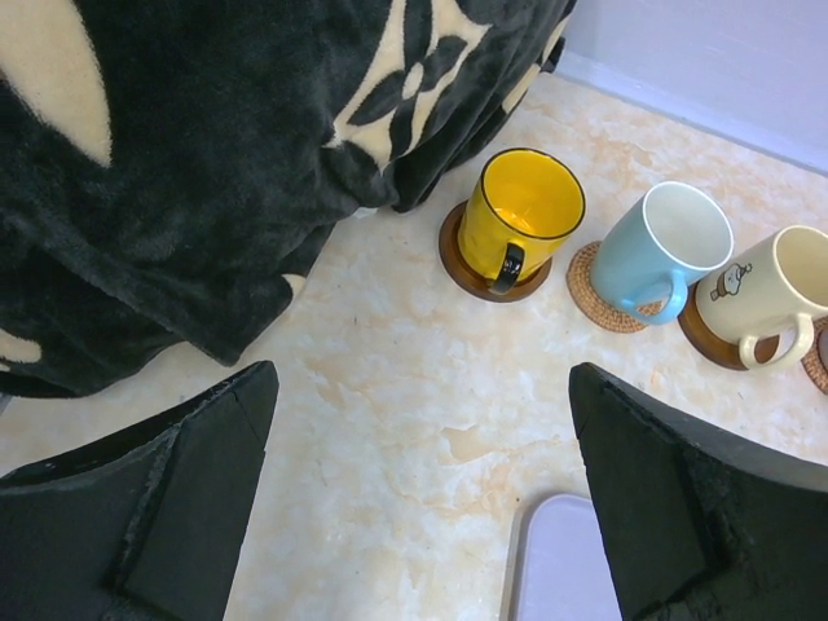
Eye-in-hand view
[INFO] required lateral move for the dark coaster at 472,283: right
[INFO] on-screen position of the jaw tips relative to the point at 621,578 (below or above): above
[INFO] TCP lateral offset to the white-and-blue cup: right 22.2 cm
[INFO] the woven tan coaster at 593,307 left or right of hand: right
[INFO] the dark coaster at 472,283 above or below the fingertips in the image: above
